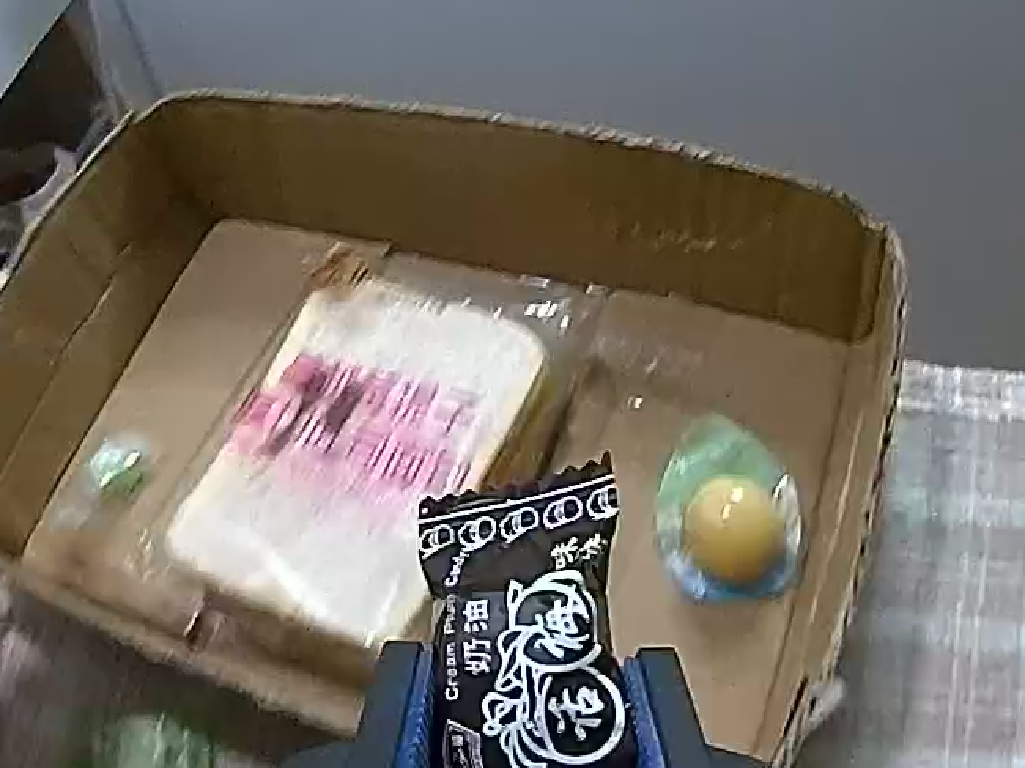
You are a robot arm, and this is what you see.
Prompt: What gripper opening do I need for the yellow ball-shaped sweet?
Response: 2.7 centimeters.

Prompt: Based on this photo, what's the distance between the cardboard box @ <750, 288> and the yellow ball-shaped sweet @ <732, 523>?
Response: 8.1 centimeters.

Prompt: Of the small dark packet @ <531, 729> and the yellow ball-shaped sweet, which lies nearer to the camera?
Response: The small dark packet.

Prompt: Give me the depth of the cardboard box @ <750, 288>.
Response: 29.2 centimeters.

